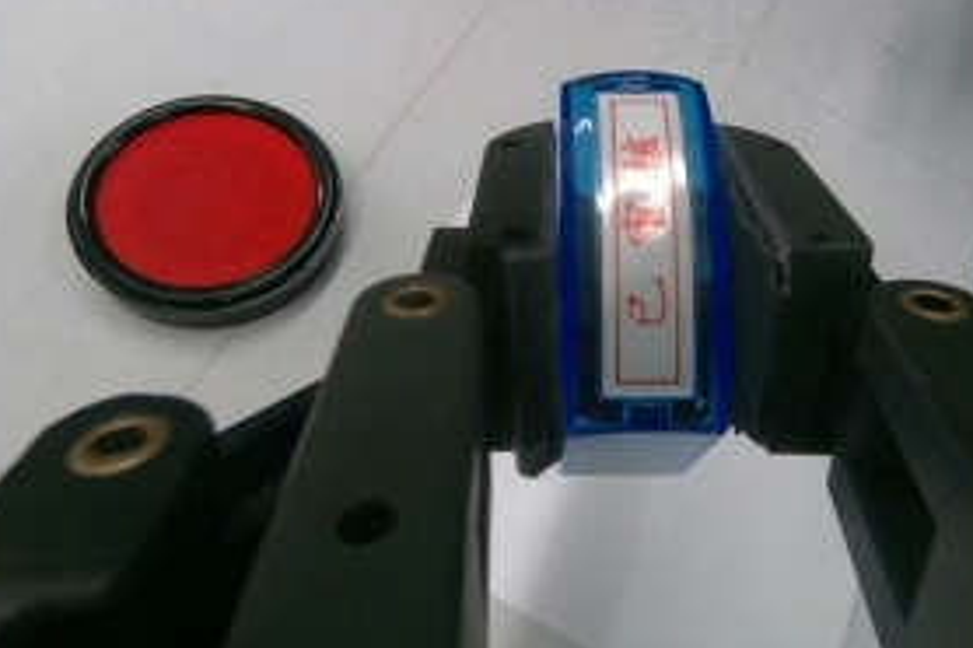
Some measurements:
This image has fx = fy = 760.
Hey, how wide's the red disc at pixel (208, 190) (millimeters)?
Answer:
Side to side, the width of the red disc at pixel (208, 190) is about 56 millimeters.
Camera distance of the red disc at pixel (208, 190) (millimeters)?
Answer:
From the lens, the red disc at pixel (208, 190) is about 207 millimeters away.
